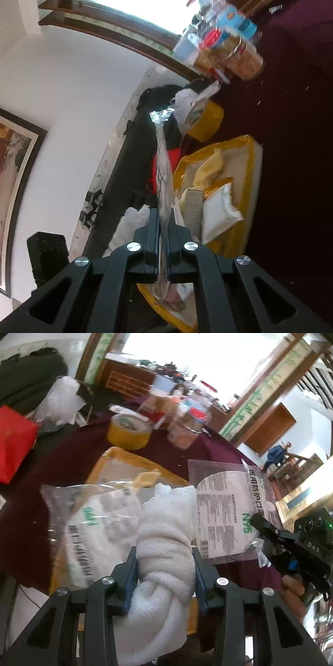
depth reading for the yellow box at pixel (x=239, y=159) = 247 millimetres
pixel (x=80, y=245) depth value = 1255 millimetres
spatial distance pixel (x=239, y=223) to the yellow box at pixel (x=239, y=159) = 106 millimetres
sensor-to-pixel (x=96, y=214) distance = 1241 millimetres
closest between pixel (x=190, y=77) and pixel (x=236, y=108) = Pixel (x=236, y=108)
